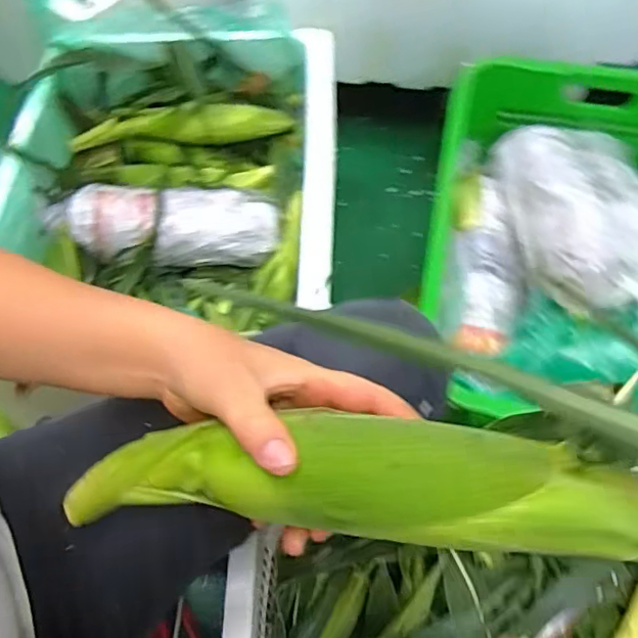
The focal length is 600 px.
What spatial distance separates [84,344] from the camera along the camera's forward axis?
36.7cm

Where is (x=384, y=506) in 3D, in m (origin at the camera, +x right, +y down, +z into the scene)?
(0.029, 0.083, 0.266)

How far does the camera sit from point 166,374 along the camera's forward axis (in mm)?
347

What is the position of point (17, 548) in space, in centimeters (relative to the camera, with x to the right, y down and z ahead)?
(-21.8, 16.6, 41.8)

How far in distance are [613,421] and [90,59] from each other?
995 millimetres

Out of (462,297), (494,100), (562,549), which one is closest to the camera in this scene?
(562,549)

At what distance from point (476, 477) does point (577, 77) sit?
2.898 feet

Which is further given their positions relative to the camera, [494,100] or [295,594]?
[494,100]

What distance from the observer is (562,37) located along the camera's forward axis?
108.9 centimetres

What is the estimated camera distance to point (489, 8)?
1029 mm

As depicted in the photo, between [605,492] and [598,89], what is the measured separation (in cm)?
91.0

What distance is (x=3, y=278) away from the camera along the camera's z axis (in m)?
0.382

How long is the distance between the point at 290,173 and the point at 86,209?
0.306 meters

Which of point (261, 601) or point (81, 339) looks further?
point (261, 601)

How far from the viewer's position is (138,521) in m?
0.453

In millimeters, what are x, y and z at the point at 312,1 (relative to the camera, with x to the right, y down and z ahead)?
(-14, -555, 1062)

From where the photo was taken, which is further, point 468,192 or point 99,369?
point 468,192

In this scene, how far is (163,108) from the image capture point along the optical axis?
983mm

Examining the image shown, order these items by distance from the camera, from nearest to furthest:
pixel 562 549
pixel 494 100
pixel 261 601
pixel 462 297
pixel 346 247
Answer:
pixel 562 549, pixel 261 601, pixel 462 297, pixel 494 100, pixel 346 247

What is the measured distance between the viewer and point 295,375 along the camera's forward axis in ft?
1.095

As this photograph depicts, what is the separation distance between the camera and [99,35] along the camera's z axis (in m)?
0.969

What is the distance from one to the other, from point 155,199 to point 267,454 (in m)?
0.696

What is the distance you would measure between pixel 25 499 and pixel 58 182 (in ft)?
2.081
